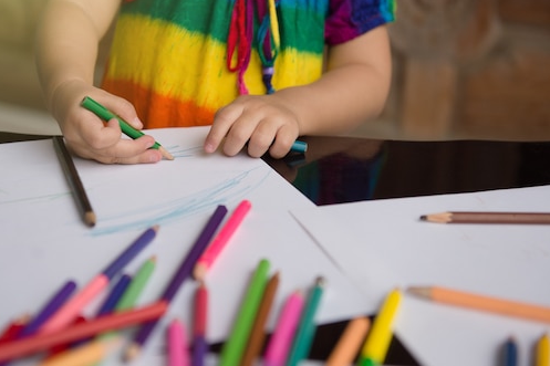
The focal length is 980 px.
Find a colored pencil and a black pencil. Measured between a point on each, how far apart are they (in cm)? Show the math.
Colored pencil: pixel (178, 278), depth ≈ 62.9 cm
Black pencil: pixel (74, 181), depth ≈ 76.0 cm
Gap across the image ≈ 10.3 cm
Depth gap = 76.0 − 62.9 = 13.1 cm
Straight-line distance = √(gap across the image² + depth gap²) = √(10.3² + 13.1²) = 16.7 cm
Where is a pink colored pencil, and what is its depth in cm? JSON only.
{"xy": [96, 284], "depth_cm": 61.2}
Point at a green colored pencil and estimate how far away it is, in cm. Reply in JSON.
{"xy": [123, 124], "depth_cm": 82.9}
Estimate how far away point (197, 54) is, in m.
1.090
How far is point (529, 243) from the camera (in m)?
0.708
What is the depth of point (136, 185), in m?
0.775
